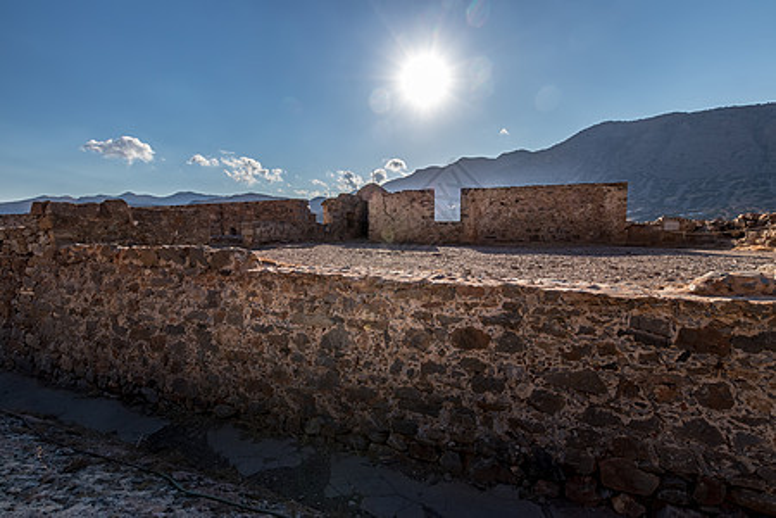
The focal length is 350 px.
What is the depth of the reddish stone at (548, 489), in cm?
238.3
